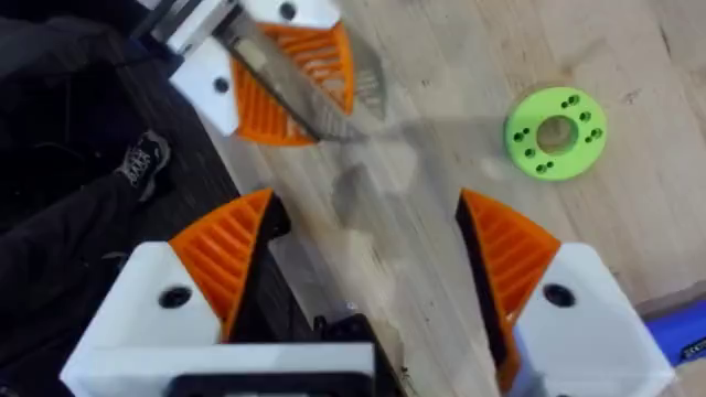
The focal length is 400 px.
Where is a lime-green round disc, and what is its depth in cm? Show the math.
Location: (555, 135)
Opposite edges: (524, 101), (588, 166)
Size in pixels = √((588 − 524)² + (166 − 101)²) = 91 px
True size ≈ 8.7 cm
Depth = focal length × true size ÷ size in pixels = 400 × 8.7 ÷ 91 = 38.2 cm
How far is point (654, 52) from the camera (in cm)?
37.1
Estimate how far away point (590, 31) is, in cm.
37.6
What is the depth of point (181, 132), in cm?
138.0
